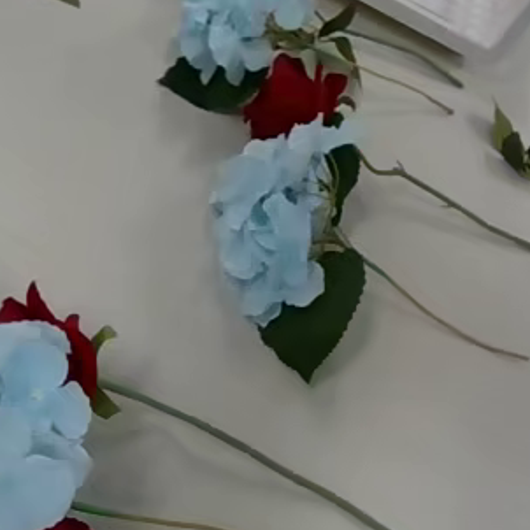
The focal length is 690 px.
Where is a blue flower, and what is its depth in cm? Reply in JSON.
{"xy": [267, 213], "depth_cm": 47.1}
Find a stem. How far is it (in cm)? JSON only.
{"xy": [114, 388], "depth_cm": 43.7}
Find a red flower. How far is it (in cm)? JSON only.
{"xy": [286, 95], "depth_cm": 55.9}
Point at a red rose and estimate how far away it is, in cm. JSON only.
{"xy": [83, 357], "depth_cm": 37.7}
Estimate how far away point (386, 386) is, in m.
0.508
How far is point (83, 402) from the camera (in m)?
0.334
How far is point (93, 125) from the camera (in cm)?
55.6
